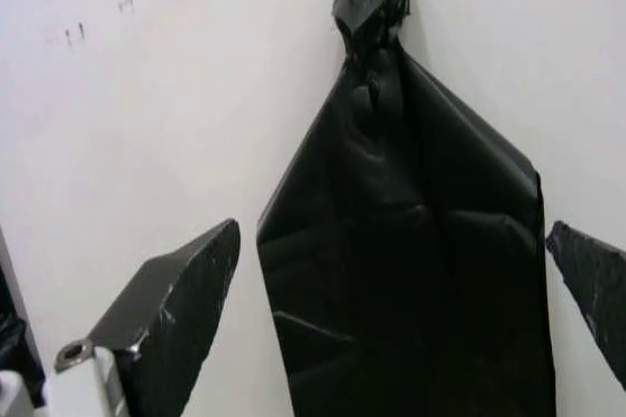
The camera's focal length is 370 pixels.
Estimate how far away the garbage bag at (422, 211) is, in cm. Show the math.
Actual span: about 27.2 cm
Edge pixels: (261, 222), (542, 204)
Span in the image = sqrt((542 - 261)^2 + (222 - 204)^2) = 282 px
Depth = focal length * actual span / span in the image = 370 * 27.2 / 282 = 35.7 cm
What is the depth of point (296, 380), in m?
0.422
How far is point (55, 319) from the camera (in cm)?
68.6
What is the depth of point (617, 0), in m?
0.292
